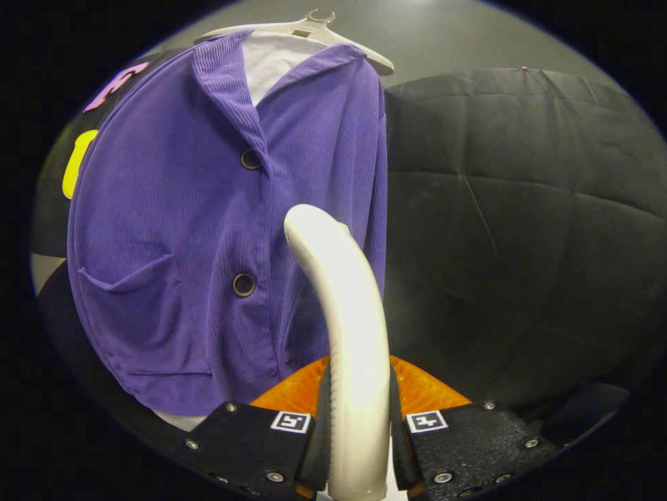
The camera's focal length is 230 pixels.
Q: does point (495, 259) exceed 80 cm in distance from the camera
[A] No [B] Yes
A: A
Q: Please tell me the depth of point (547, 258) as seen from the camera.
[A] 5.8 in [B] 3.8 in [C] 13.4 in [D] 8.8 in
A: C
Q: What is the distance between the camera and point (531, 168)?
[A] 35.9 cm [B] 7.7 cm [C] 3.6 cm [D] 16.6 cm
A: A
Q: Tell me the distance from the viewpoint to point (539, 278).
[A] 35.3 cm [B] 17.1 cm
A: A
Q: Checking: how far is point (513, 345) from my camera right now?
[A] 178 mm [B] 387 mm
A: B
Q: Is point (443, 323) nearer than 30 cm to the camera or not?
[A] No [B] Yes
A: A
